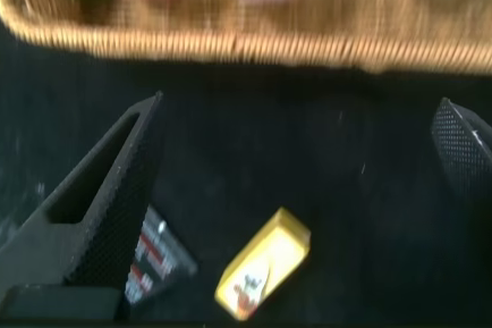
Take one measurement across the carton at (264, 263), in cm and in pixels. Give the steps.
True span: about 7.1 cm
Opposite edges: (225, 308), (300, 224)
Span in the image = sqrt((300 - 225)^2 + (308 - 224)^2) = 113 px
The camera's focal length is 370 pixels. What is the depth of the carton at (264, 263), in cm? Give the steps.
Depth = focal length * true span / span in the image = 370 * 7.1 / 113 = 23.2 cm
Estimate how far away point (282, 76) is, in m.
0.25
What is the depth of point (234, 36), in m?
0.18
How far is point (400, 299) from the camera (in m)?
0.26
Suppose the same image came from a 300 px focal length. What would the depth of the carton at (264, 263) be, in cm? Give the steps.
Depth = focal length * true span / span in the image = 300 * 7.1 / 113 = 18.8 cm
